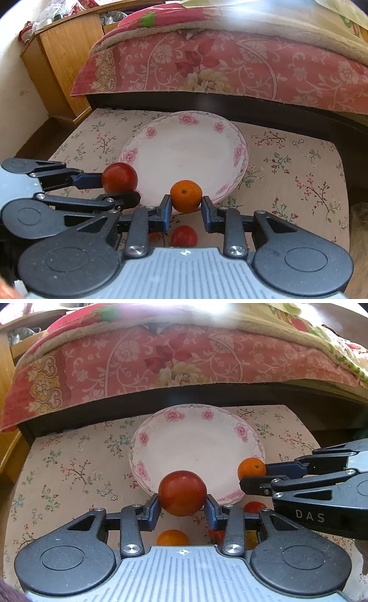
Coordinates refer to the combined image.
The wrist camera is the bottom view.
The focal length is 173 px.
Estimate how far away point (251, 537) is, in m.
0.155
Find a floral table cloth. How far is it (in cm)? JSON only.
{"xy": [69, 468], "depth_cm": 22.9}
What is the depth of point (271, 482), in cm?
12.1
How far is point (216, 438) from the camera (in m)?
0.264
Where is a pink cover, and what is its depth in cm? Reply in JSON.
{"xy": [161, 360], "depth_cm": 25.2}
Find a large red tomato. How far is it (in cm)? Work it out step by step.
Location: (182, 493)
Edge pixels: (158, 493), (206, 493)
Size in pixels = 206 - 158 = 48 px
Physical size ≈ 3.9 cm
Depth = focal length · physical size / size in pixels = 173 · 3.9 / 48 = 14.1 cm
